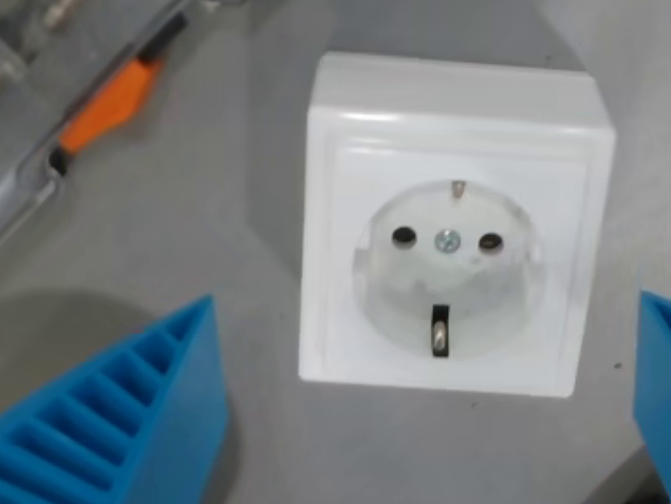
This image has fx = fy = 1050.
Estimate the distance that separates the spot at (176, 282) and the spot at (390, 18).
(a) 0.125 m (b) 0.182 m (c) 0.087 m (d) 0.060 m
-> (c) 0.087 m
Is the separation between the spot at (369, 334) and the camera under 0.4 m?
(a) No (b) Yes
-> (b) Yes
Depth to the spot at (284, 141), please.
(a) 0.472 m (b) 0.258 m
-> (b) 0.258 m
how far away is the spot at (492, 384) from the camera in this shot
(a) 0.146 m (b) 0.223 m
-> (b) 0.223 m
